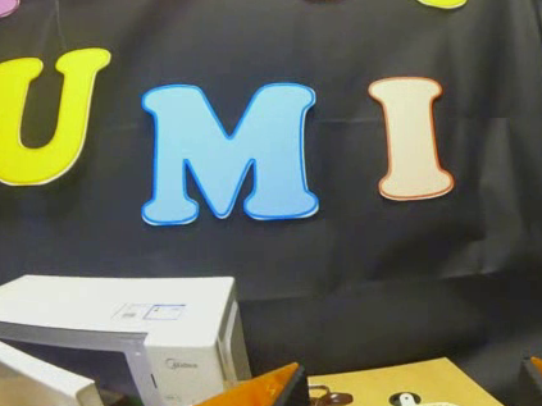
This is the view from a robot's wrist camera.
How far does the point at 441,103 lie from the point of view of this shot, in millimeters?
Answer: 816 mm.
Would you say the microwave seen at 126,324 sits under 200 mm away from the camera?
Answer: Nope.
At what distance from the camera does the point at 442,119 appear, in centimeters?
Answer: 81.5 cm.
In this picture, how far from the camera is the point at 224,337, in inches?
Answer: 19.7 in.
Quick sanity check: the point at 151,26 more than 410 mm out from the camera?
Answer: Yep.
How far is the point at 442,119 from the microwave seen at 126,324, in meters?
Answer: 0.752 m.
